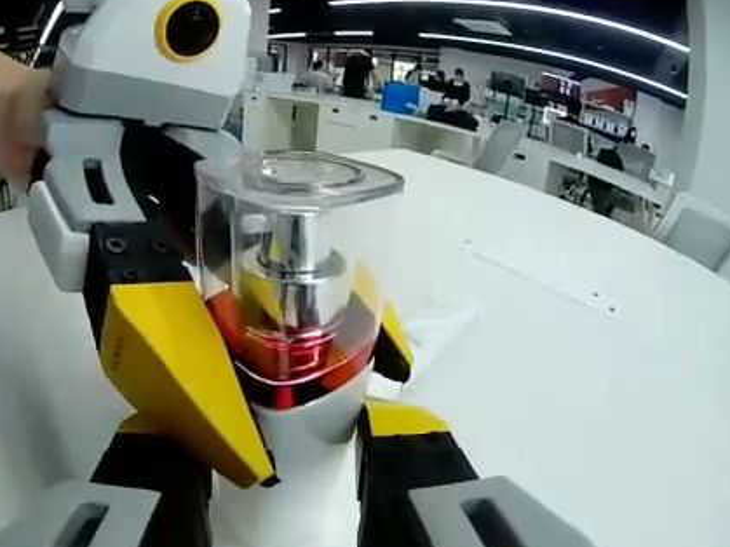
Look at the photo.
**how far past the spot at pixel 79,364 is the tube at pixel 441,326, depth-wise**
about 13.0 cm

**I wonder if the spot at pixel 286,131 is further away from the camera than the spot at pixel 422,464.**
yes

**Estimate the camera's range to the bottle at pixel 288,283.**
about 7.3 cm

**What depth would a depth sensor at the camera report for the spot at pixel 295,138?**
about 384.5 cm

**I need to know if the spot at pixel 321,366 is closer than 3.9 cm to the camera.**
no

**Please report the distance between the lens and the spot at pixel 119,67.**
about 9.0 cm

